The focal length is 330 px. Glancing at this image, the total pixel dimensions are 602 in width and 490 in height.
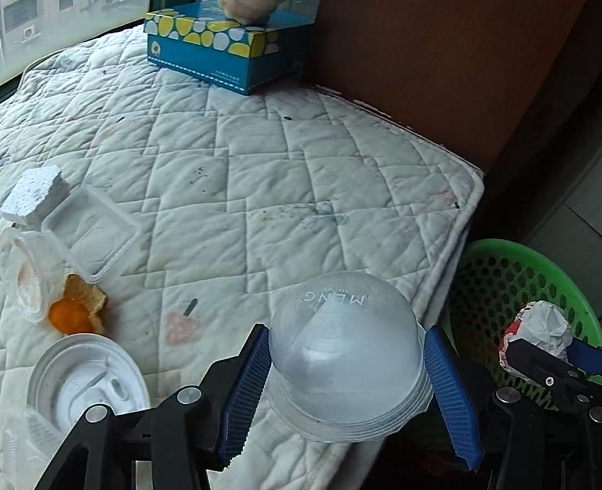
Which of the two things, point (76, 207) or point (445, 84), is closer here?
point (76, 207)

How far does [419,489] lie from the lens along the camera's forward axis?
1.088 ft

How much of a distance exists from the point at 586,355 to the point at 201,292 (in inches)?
11.06

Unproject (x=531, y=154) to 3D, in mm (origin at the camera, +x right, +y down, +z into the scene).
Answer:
(513, -209, 601)

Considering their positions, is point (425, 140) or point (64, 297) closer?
point (64, 297)

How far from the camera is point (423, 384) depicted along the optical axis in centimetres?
11.1

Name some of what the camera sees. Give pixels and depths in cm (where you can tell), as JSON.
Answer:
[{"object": "clear plastic dome lid", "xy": [346, 357]}, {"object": "quilted mattress", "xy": [249, 161], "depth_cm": 32.0}, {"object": "brown wooden panel", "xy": [455, 14], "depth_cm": 28.1}, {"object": "foam block", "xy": [31, 193]}, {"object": "orange peel", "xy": [72, 311], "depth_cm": 18.1}, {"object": "blue tissue box", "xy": [222, 41], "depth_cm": 34.9}]

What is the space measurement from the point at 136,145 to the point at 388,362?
1.088 feet

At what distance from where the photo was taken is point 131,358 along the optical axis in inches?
7.60

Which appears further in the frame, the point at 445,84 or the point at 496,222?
the point at 496,222

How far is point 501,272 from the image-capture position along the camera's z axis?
0.388 meters

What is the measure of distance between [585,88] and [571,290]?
0.433m

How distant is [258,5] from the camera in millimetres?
322

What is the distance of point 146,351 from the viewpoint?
7.79 inches

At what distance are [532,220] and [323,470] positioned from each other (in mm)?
712

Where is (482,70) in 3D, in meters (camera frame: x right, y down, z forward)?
(0.204, -0.206, 0.305)

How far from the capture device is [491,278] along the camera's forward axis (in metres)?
0.397

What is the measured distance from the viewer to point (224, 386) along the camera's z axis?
83 mm
